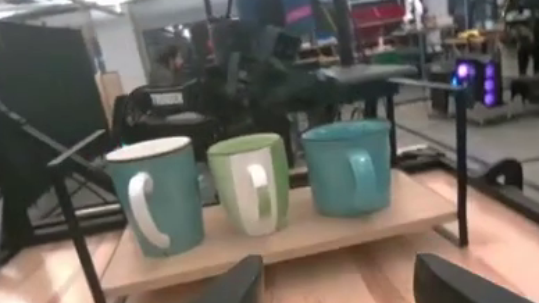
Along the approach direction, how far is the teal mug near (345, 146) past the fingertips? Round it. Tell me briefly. The teal mug near (345, 146): 39 cm.
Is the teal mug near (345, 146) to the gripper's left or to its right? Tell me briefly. Right, that's it.
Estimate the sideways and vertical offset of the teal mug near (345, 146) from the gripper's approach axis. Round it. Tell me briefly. Move 4 cm to the right and 7 cm down.
